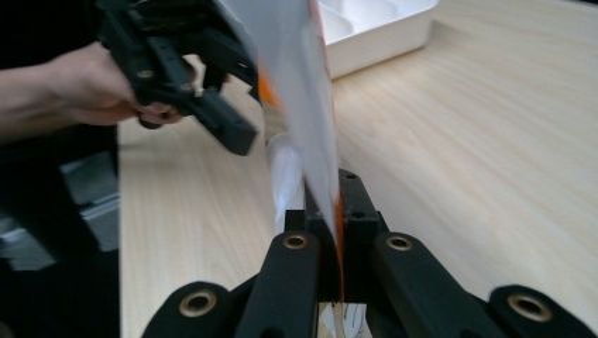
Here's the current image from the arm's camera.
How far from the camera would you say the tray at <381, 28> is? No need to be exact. It's 13 in away.
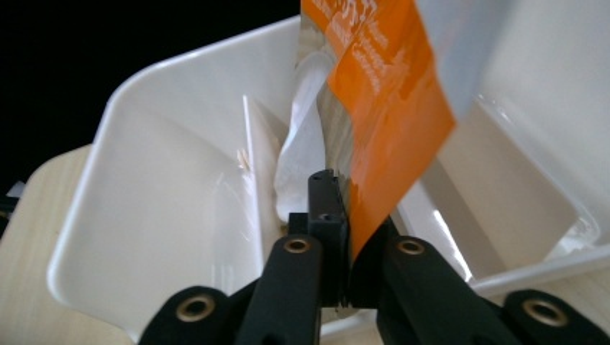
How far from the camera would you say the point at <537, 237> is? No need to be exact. It's 6 in away.
